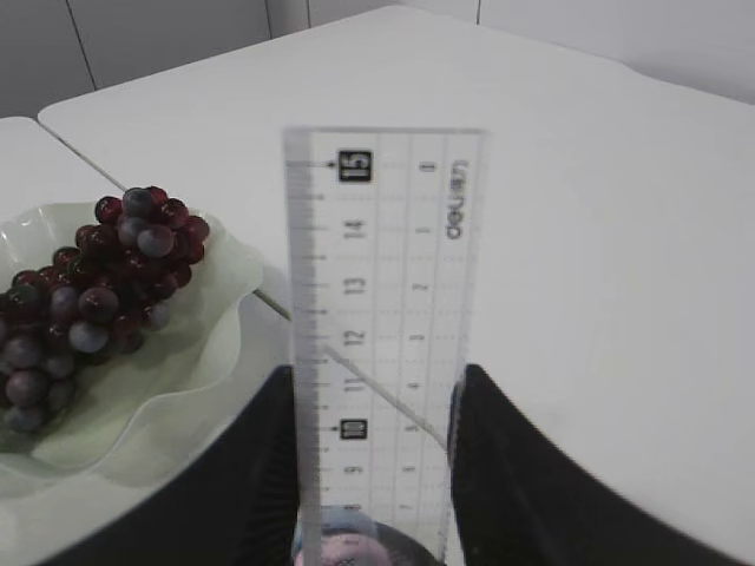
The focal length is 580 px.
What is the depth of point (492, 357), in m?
0.361
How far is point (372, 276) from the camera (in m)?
0.094
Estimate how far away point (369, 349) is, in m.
0.100
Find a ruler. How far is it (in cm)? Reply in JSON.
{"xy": [386, 201], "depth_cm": 8.9}
